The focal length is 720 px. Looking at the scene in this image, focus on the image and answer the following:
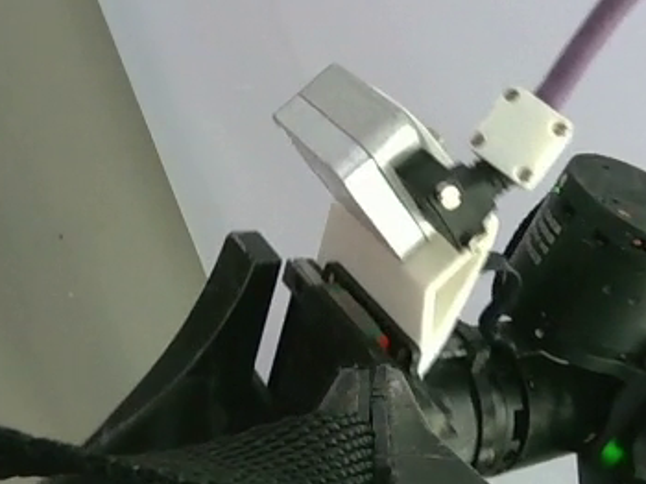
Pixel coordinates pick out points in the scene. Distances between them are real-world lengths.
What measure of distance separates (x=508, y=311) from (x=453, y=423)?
5.5 cm

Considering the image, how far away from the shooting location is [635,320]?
0.24 metres

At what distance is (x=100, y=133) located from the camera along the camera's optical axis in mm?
585

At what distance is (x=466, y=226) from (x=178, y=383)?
10.0cm

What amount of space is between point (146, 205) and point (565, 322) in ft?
1.44

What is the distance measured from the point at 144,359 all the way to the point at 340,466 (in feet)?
1.64

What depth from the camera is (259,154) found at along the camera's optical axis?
2.293 ft

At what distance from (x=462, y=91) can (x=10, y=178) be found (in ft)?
1.19

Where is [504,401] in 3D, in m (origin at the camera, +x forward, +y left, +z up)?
(0.238, -0.062, -0.054)

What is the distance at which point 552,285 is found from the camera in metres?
0.25

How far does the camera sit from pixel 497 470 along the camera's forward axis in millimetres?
242

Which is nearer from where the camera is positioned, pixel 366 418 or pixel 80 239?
pixel 366 418

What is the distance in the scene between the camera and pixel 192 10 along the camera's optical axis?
0.68 metres

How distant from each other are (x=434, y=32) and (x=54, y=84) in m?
0.30

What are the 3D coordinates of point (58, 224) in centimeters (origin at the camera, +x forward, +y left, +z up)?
(51.7, 18.4, 1.1)

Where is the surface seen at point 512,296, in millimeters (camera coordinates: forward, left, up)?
(258, -69, -20)

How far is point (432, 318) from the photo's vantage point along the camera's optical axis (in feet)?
0.64

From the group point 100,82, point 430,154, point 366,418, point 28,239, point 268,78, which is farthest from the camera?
point 268,78

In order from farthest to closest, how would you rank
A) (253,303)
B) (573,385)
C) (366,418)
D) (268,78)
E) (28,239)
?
(268,78) → (28,239) → (573,385) → (253,303) → (366,418)

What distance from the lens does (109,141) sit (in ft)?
1.95

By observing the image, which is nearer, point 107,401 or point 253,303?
point 253,303

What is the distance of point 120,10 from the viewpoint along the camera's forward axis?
674mm

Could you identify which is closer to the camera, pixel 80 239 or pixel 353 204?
pixel 353 204
